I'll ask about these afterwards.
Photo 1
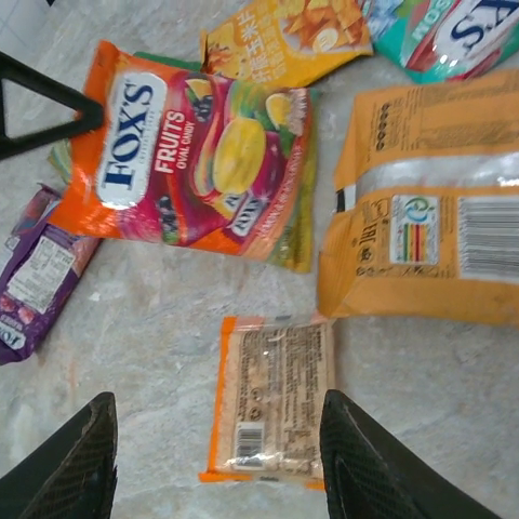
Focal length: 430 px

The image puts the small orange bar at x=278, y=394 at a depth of 9 inches.
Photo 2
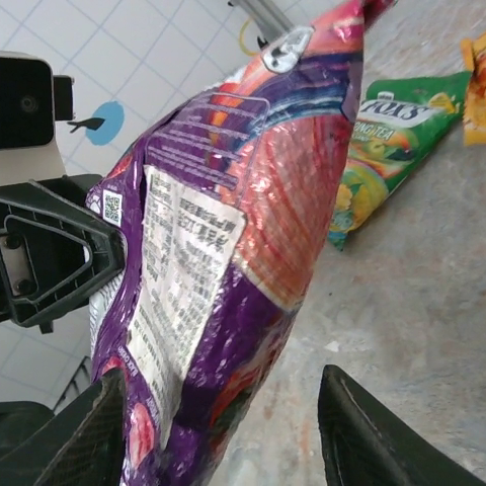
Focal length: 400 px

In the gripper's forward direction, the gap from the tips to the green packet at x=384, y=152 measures 10 inches.
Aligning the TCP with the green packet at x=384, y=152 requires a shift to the right.
